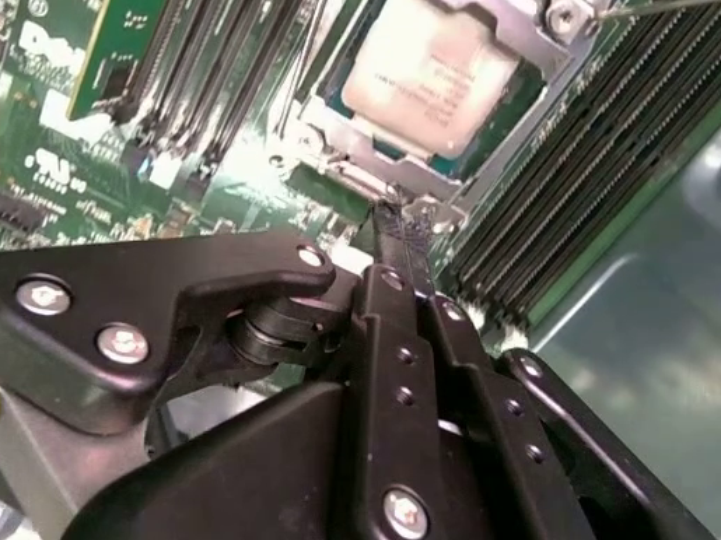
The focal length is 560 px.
Q1. Is it the point at (436, 536) or the point at (433, 301) that's closer to the camera?
A1. When the point at (436, 536) and the point at (433, 301) are compared by distance to the camera, the closer is the point at (436, 536).

Q2. If you measured straight from the point at (195, 76) to the point at (566, 342) with a ruler, what would you get?
A2. A string stretched from the point at (195, 76) to the point at (566, 342) would measure 6.2 inches.

Q3. Could you figure out which of the point at (195, 76) and the point at (157, 336) is farther away?
A3. Of the point at (195, 76) and the point at (157, 336), the more distant from the viewpoint is the point at (195, 76).

Q4. What's the depth to the point at (566, 342)?
A4. The distance between the lens and the point at (566, 342) is 8.1 inches.

Q5. What is the distance between the camera and the point at (342, 515)?
A5. The distance between the lens and the point at (342, 515) is 2.4 inches.

Q6. What depth does the camera see the point at (685, 325) at?
A6. The z-distance from the camera to the point at (685, 325) is 6.4 inches.

